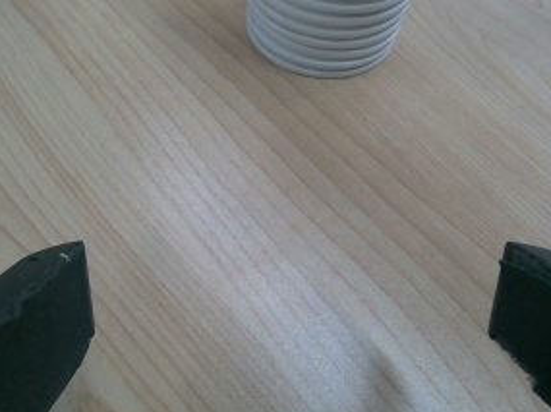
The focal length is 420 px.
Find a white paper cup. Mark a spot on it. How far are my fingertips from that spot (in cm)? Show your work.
Where the fingertips would meet: at (285, 256), depth ≈ 11.2 cm
White paper cup: at (325, 37), depth ≈ 17.0 cm
Forward = object depth − fingertip depth = 17.0 − 11.2 = 5.8 cm
Right of the fingertips ≈ 2.1 cm
Down from the fingertips ≈ -8.5 cm
Straight-line distance = √(forward² + right² + down²) = √(5.8² + 2.1² + (-8.5)²) = 10.5 cm
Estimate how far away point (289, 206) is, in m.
0.154
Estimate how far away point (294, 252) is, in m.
0.145
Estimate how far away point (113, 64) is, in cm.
18.6
